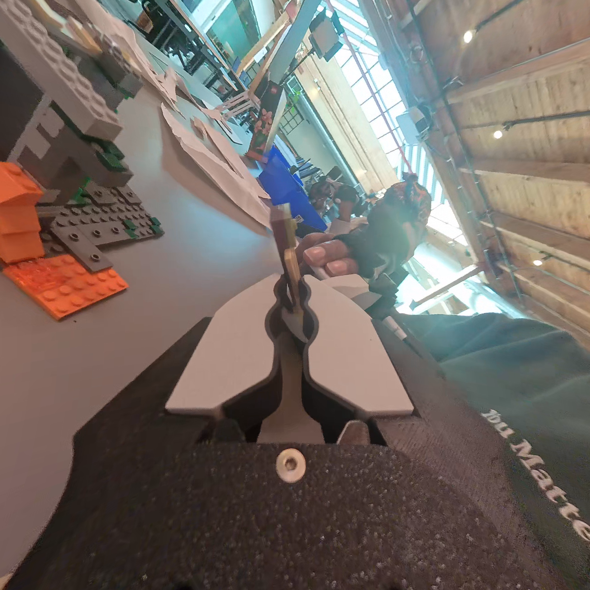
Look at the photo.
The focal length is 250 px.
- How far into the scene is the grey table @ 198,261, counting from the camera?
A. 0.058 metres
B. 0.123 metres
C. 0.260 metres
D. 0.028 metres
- C. 0.260 metres
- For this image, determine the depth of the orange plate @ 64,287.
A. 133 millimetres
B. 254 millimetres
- A. 133 millimetres
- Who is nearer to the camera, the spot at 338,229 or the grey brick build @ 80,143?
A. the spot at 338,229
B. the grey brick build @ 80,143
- B. the grey brick build @ 80,143
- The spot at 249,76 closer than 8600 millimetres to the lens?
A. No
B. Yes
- B. Yes
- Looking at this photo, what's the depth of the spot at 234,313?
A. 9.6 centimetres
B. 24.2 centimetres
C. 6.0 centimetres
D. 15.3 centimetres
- A. 9.6 centimetres
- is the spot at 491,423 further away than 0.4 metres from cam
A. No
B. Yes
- A. No
